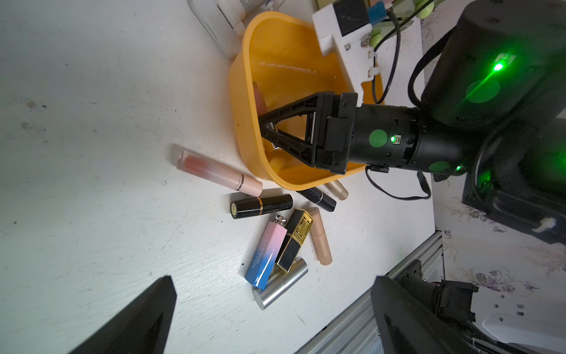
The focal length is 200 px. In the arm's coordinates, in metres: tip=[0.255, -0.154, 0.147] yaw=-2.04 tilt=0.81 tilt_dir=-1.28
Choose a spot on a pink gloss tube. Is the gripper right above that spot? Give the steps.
Pink gloss tube: pixel (205, 168)
Where the gripper would land: (199, 233)
Gap right in the picture ≈ 0.001 m
Gap up in the picture ≈ 0.062 m
Picture right, in the arm's axes = (cos(yaw), sin(yaw)) = (cos(-2.04), sin(-2.04)) = (-0.452, -0.892)
Picture up, in the arm's axes = (-sin(yaw), cos(yaw)) = (0.892, -0.452)
Move = gap right · picture right + gap up · picture up = 0.001 · (-0.452, -0.892) + 0.062 · (0.892, -0.452) = (0.055, -0.029) m
Target = tip + move = (0.255, -0.154) + (0.055, -0.029) = (0.310, -0.183) m
Distance to move = √(0.055² + (-0.029)²) = 0.062 m
Lined up (within 0.02 m)? 0.062 ≥ 0.02, so no
